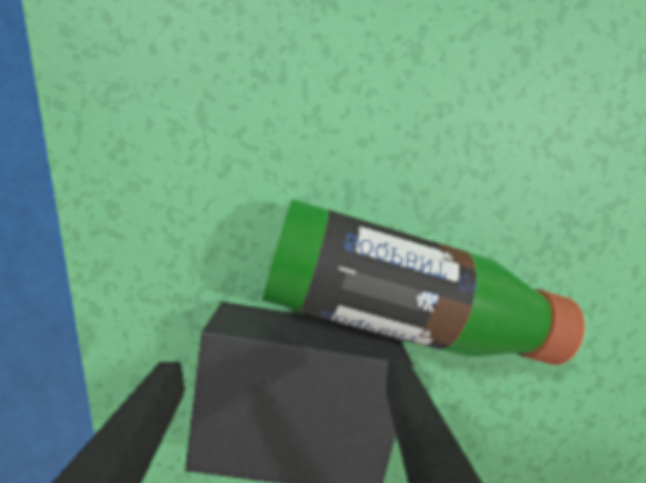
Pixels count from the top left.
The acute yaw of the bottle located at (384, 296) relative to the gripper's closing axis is 17°.
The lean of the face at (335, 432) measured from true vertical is 90°.
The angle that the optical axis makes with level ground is 78°.
